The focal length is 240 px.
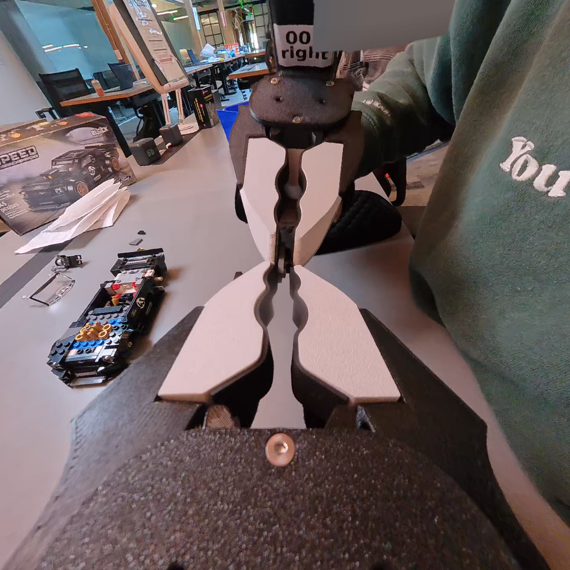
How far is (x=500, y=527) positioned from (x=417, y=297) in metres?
0.230

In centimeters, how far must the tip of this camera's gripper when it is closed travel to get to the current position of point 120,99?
360.6

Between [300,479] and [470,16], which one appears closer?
[300,479]

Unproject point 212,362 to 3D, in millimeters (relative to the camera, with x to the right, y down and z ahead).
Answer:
(-22, 23, 71)

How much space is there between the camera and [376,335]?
82mm

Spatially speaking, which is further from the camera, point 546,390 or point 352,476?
point 546,390

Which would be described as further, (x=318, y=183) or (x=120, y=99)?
(x=120, y=99)

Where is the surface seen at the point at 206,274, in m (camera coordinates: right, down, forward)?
(-0.106, -0.014, 0.322)

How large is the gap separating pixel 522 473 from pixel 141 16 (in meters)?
1.448

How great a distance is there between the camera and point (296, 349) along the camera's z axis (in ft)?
0.251

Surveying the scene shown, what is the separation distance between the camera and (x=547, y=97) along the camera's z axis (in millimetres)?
126

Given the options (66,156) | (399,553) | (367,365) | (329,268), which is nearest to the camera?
(399,553)

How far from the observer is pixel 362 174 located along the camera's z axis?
293 mm

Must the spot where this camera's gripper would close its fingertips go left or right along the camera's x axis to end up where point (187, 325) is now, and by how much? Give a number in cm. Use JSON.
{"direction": "left", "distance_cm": 3.3}

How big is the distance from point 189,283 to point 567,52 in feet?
1.139

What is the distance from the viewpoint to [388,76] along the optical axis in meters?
0.288

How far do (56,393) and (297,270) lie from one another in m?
0.270

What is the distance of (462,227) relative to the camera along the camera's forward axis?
0.185 m

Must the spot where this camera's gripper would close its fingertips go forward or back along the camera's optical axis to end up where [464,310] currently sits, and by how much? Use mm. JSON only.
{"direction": "forward", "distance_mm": 40}

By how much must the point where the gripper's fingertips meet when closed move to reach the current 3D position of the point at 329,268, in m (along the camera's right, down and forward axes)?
(0.057, -0.011, 0.156)

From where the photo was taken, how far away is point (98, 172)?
0.538 m

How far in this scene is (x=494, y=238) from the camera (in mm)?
156

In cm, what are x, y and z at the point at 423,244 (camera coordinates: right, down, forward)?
(13.5, -4.0, 23.3)

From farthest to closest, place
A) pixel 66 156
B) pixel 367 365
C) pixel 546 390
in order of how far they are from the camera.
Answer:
1. pixel 66 156
2. pixel 546 390
3. pixel 367 365

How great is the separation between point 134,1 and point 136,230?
1.010 meters

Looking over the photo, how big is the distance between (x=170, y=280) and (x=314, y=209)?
249 mm

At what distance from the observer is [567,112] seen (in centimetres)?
11.6
